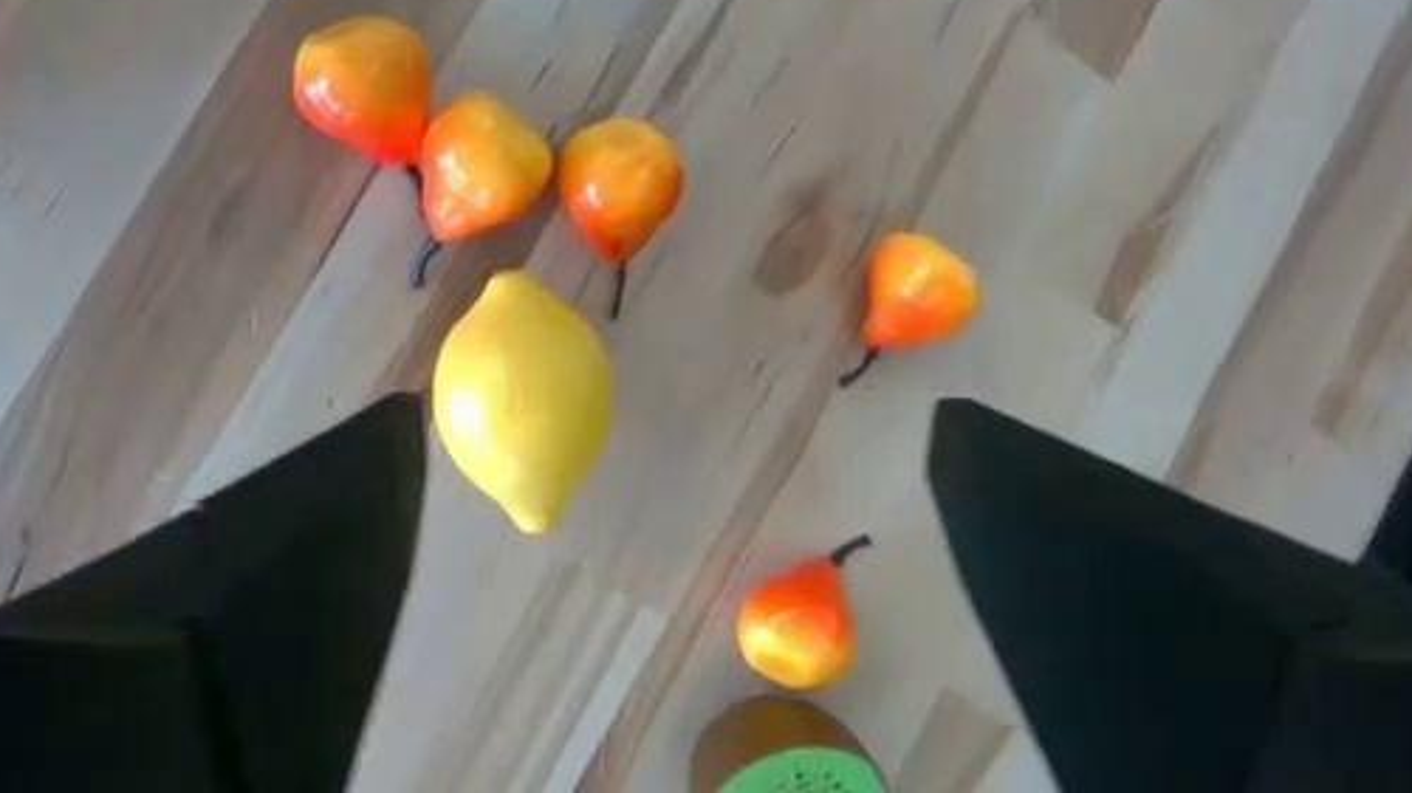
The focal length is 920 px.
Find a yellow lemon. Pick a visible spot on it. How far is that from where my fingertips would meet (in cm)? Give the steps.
Where the fingertips would meet: at (678, 451), depth ≈ 11.0 cm
Yellow lemon: at (521, 388), depth ≈ 20.8 cm
Forward = object depth − fingertip depth = 20.8 − 11.0 = 9.8 cm
Right of the fingertips ≈ -2.6 cm
Down from the fingertips ≈ 0.3 cm
Distance = √(forward² + right² + down²) = √(9.8² + (-2.6)² + 0.3²) = 10.1 cm
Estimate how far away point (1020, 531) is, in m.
0.087
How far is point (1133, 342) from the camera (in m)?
0.297
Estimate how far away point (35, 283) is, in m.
0.214
